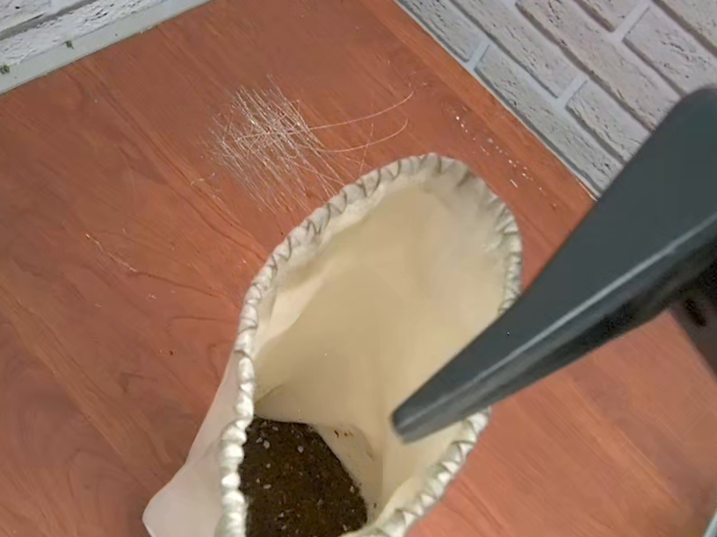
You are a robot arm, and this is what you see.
Seen from the camera, the spot at (675, 233) lies at a depth of 11.6 centimeters.
When the spot at (308, 68) and the spot at (640, 189) are compared by camera distance, the farther is the spot at (308, 68).
Taking depth into account, the spot at (46, 313) and the spot at (13, 498) are 13.5 centimeters apart.
The spot at (13, 498) appears at a camera distance of 36.6 centimeters.
